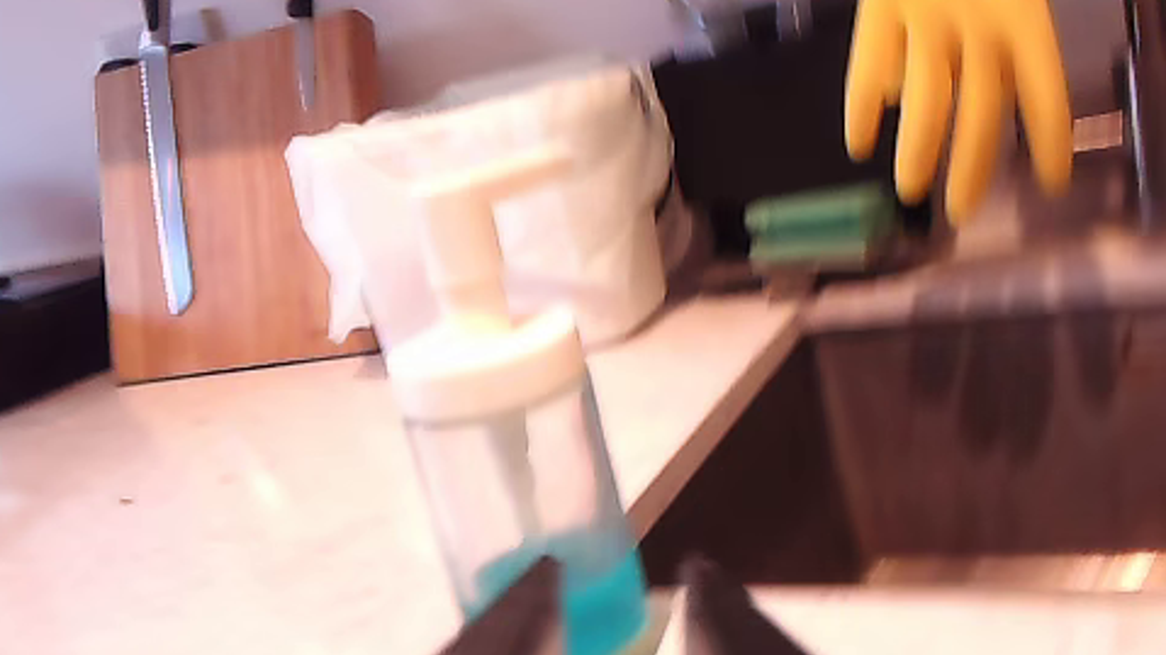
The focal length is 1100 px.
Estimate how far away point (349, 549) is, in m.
0.507
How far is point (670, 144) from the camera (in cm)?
80.3
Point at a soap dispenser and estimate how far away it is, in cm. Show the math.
Position in the image: (497, 402)
Edge pixels: (414, 450), (598, 418)
Span in the image = √((598 − 414)² + (450 − 418)²) = 187 px
Real span ≈ 5.8 cm
Depth = focal length × real span / span in the image = 1100 × 5.8 / 187 = 34.1 cm
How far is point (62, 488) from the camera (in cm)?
69.5
